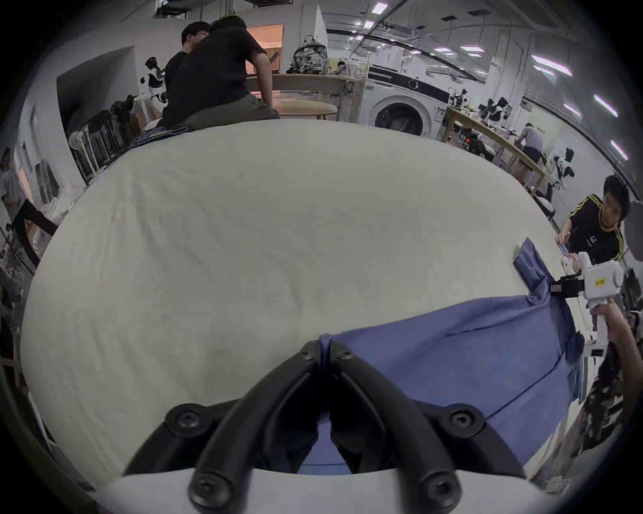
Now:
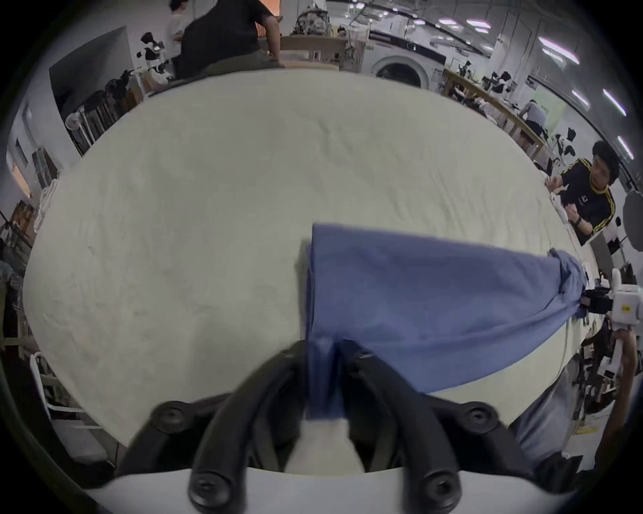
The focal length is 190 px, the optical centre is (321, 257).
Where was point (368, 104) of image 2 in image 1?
[366, 193]
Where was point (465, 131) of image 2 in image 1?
[481, 203]
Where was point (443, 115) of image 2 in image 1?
[457, 182]
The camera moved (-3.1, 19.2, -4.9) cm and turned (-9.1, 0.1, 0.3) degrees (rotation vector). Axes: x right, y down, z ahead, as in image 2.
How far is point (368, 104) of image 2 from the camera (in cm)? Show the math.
Match in image 1: (366, 193)
Lens distortion: too large to triangulate
Depth by eye ≈ 33.7 cm
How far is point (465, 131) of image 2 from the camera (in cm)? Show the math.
Match in image 1: (481, 203)
Lens distortion: too large to triangulate
Depth by eye ≈ 39.1 cm
